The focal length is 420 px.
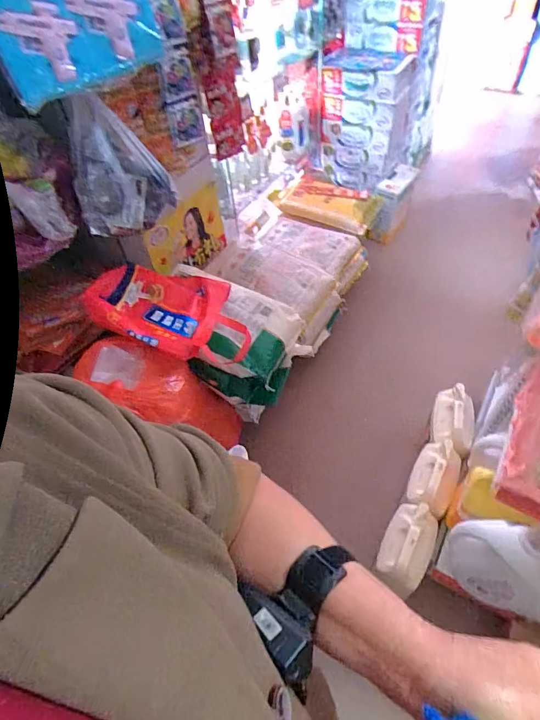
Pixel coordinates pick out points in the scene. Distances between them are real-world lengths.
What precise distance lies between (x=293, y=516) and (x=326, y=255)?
135.8cm

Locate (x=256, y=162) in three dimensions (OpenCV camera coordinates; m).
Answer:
(-0.053, -0.782, 1.658)

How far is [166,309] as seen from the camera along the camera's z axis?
1135 mm

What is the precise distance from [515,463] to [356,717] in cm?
51.4

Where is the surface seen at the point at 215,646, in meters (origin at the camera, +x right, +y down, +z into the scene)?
(-0.028, 0.148, 0.215)

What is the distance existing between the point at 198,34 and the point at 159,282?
0.626 meters

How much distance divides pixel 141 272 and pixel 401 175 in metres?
1.419

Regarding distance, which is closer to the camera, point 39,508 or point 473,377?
point 39,508

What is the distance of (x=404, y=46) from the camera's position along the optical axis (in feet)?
5.508

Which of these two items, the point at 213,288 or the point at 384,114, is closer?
the point at 213,288

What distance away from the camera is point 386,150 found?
1.833 metres

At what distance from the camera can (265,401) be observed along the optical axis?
1149 millimetres

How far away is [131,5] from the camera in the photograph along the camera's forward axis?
2.818ft

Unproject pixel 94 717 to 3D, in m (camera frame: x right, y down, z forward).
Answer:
(-0.075, 0.153, 0.179)

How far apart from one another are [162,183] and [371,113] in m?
1.111

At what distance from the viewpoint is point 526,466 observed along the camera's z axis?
30.35 inches

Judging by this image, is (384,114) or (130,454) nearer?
(130,454)

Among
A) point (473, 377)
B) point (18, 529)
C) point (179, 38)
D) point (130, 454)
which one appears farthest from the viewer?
point (473, 377)

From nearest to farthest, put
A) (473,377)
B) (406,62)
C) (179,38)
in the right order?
(179,38)
(406,62)
(473,377)

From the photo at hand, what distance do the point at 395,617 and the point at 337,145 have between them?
1.960m

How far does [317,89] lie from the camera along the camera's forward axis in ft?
5.687

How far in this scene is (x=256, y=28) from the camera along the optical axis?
4.962ft

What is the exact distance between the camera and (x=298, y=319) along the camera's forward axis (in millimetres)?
1219
